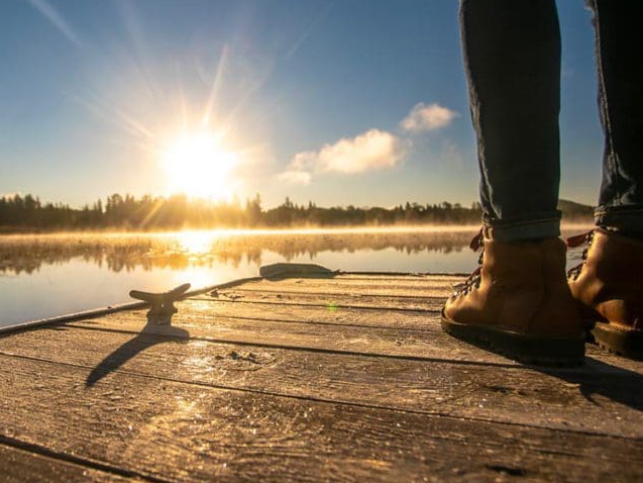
Can you estimate how far the rolled jean cuff at x=640, y=218 is from the boot sole at x=520, y=344?
[a] 527 mm [b] 266 mm
=> b
How far off is the brown leather boot at x=518, y=304 from whoever took this picture?
[a] 828 mm [b] 457 mm [c] 1499 mm [d] 252 mm
=> a
